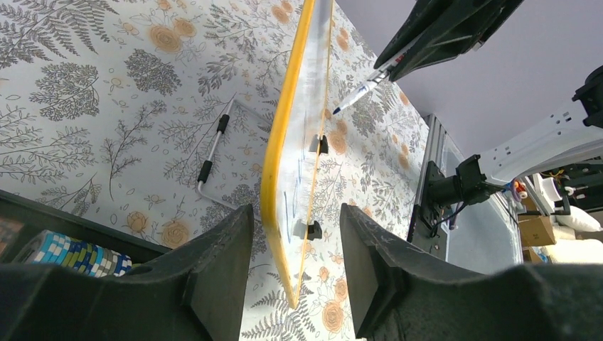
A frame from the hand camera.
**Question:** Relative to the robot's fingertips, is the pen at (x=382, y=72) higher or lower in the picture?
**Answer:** higher

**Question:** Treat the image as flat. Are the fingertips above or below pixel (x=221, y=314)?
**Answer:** above

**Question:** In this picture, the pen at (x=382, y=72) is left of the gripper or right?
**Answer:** right

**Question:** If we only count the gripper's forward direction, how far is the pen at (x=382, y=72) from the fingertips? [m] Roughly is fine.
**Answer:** 0.15 m

